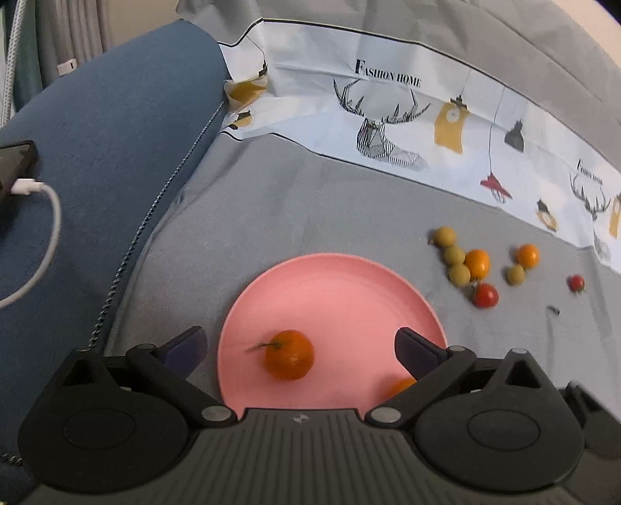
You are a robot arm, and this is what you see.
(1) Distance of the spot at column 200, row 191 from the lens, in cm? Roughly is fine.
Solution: about 31 centimetres
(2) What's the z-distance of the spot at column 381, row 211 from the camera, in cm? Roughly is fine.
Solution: about 35 centimetres
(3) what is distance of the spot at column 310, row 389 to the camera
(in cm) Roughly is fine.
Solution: about 22 centimetres
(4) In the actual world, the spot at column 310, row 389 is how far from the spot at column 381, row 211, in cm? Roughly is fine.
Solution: about 23 centimetres
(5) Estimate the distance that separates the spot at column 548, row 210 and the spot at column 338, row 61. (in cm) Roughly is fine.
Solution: about 51 centimetres
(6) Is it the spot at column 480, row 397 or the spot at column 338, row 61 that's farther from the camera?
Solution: the spot at column 338, row 61
